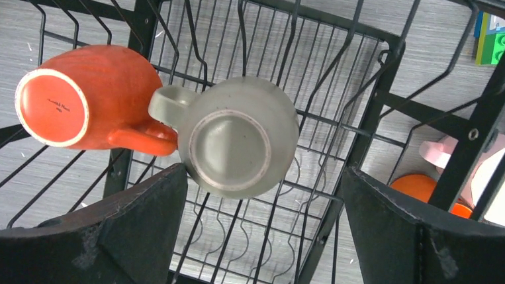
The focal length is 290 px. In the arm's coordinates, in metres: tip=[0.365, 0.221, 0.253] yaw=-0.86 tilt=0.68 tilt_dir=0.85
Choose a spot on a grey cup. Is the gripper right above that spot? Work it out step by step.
Grey cup: at (237, 134)
Going straight down, the gripper lands at: (263, 169)
Gap right in the picture ≈ -0.011 m
Gap up in the picture ≈ 0.021 m
Picture right, in the arm's axes = (cos(yaw), sin(yaw)) = (cos(-0.86), sin(-0.86)) = (0.652, -0.758)
Picture up, in the arm's axes = (-sin(yaw), cos(yaw)) = (0.758, 0.652)
Move = gap right · picture right + gap up · picture up = -0.011 · (0.652, -0.758) + 0.021 · (0.758, 0.652) = (0.009, 0.022) m
Target = tip + move = (0.365, 0.221) + (0.009, 0.022) = (0.374, 0.243) m
Distance to move = √(0.009² + 0.022²) = 0.024 m
Lined up (within 0.02 m)? 0.024 ≥ 0.02, so no
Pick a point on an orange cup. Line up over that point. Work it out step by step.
Orange cup: at (78, 104)
Going straight down, the gripper lands at: (263, 169)
Gap right in the picture ≈ -0.087 m
Gap up in the picture ≈ 0.034 m
Picture right, in the arm's axes = (cos(yaw), sin(yaw)) = (cos(-0.86), sin(-0.86)) = (0.652, -0.758)
Picture up, in the arm's axes = (-sin(yaw), cos(yaw)) = (0.758, 0.652)
Move = gap right · picture right + gap up · picture up = -0.087 · (0.652, -0.758) + 0.034 · (0.758, 0.652) = (-0.031, 0.088) m
Target = tip + move = (0.365, 0.221) + (-0.031, 0.088) = (0.334, 0.309) m
Distance to move = √((-0.031)² + 0.088²) = 0.093 m
Lined up before the move (within 0.02 m)? 0.093 ≥ 0.02, so no
